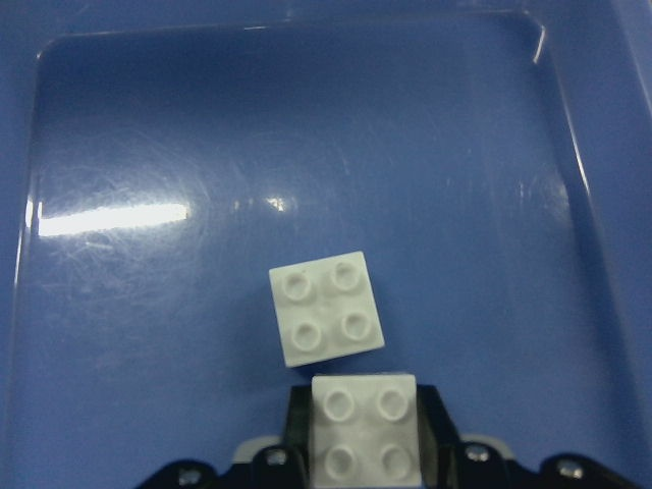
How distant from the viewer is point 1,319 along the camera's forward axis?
0.17 meters

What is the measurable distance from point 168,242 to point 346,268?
7.0 cm

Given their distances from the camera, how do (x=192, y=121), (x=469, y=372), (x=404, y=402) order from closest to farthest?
1. (x=404, y=402)
2. (x=469, y=372)
3. (x=192, y=121)

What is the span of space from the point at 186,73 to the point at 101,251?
8.1cm

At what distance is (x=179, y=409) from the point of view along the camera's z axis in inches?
6.37

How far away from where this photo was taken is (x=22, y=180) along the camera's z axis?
18.3cm

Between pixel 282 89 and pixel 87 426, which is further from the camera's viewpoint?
pixel 282 89

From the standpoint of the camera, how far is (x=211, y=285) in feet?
0.57

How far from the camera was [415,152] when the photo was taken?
0.627 ft

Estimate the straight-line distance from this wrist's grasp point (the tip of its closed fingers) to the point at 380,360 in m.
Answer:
0.02

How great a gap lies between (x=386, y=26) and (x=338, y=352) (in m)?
0.14

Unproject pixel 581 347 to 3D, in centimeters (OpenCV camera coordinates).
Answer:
(9.1, 3.7, 17.1)

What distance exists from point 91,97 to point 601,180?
20.6cm

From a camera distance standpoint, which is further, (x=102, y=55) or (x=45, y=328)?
(x=102, y=55)

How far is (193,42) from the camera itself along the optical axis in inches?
7.96

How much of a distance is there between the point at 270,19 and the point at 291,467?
6.98 inches

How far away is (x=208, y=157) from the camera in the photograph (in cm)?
18.8

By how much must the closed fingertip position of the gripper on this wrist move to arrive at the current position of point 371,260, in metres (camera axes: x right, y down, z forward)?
(0.004, -0.052, 0.018)

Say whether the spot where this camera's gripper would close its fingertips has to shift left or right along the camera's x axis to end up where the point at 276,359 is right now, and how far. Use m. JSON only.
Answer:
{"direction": "left", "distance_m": 0.030}

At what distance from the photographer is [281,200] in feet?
0.60

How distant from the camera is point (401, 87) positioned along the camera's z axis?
19.9 centimetres

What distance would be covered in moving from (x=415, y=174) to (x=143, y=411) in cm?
13.2

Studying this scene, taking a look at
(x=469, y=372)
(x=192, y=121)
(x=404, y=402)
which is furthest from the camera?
(x=192, y=121)

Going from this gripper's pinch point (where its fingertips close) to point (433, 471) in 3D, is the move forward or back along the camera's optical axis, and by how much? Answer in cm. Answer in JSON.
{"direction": "back", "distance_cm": 3.5}

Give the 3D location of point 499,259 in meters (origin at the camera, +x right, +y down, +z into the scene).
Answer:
(0.065, 0.006, 0.180)

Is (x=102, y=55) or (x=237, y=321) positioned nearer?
(x=237, y=321)

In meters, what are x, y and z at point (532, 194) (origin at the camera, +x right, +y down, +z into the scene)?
(0.081, -0.020, 0.187)
